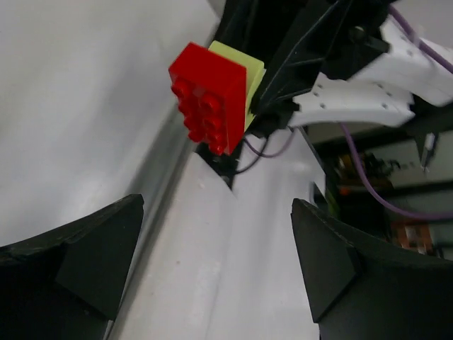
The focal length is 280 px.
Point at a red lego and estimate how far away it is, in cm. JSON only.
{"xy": [208, 86], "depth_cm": 12.5}
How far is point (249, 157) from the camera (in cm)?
60.9
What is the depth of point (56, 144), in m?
0.287
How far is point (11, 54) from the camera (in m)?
0.270
